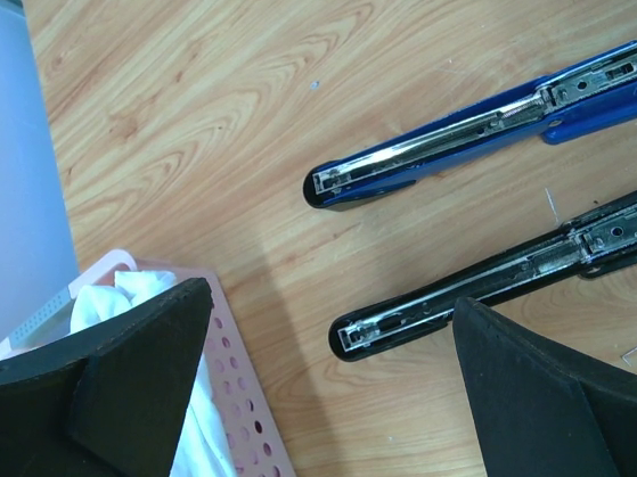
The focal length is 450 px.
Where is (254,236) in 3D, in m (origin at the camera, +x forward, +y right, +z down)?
(0.330, -0.047, -0.002)

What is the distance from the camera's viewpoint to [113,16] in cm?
43.0

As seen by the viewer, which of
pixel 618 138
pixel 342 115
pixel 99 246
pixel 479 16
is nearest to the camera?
pixel 618 138

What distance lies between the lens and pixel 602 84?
20.6 centimetres

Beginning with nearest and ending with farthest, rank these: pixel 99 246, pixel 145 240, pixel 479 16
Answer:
pixel 479 16 → pixel 145 240 → pixel 99 246

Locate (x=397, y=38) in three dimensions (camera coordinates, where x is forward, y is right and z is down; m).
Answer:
(0.287, 0.051, -0.129)

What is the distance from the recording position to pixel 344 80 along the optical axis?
304mm

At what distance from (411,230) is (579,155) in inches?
3.87

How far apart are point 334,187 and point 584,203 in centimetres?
13.5

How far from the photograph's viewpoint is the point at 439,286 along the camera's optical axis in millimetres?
236

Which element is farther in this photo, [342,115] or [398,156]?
[342,115]

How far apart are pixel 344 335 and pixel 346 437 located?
0.077 metres

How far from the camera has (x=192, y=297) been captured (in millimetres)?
129

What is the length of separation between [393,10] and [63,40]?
1.203ft

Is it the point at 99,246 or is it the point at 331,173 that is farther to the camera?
the point at 99,246

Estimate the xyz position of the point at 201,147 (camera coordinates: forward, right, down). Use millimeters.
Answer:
(363, -95, -74)

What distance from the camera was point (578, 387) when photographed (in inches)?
2.96

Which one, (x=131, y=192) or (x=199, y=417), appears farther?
(x=131, y=192)

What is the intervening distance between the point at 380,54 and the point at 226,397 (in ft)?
0.788

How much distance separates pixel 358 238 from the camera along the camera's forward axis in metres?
0.290

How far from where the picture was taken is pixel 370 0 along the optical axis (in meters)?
0.299

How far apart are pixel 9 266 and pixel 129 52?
0.226 metres

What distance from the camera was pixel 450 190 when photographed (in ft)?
0.863
